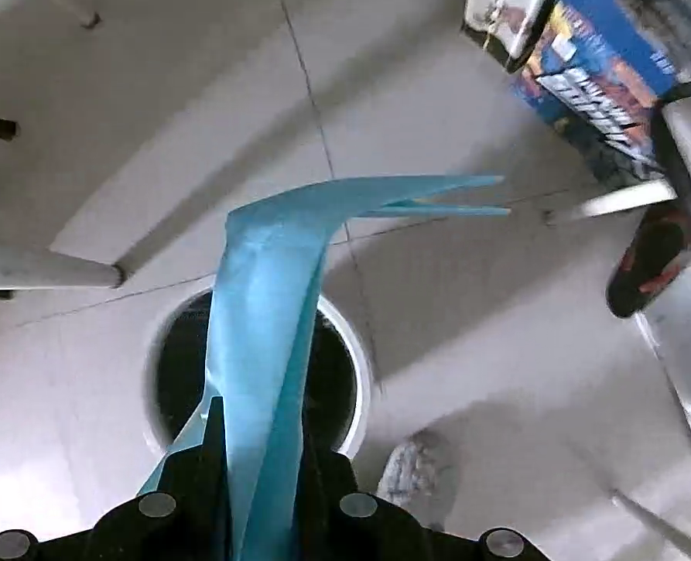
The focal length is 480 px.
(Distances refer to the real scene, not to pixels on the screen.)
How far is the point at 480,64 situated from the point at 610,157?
0.262 m

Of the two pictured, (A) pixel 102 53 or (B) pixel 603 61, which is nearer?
(B) pixel 603 61

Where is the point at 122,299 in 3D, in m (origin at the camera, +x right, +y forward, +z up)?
(-0.371, 0.737, -0.030)

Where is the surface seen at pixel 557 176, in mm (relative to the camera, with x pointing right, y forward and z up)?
(341, 692, 162)

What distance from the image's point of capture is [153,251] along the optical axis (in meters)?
0.737

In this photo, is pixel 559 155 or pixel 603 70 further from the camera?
pixel 559 155

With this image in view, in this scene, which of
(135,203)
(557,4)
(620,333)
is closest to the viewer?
(557,4)

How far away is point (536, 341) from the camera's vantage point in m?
0.679

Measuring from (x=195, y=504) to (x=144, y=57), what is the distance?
0.895 m

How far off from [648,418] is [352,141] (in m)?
0.663

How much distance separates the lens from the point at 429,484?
0.634 meters

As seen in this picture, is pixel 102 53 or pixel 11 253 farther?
pixel 102 53

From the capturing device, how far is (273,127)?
73.3 cm

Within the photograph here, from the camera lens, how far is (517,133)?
2.300 ft

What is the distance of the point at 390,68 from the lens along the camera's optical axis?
0.724 m

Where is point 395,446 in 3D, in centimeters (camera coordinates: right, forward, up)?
(8.0, 68.5, -24.7)

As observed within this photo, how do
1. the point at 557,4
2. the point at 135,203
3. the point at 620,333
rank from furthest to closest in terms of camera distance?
the point at 135,203 → the point at 620,333 → the point at 557,4

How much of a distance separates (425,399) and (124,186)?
0.608 meters

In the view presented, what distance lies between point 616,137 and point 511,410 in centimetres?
41.8

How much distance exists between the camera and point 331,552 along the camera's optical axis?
2.89 inches

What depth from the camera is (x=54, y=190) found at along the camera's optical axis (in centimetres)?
76.4

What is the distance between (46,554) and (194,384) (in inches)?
19.69

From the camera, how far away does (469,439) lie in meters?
0.677
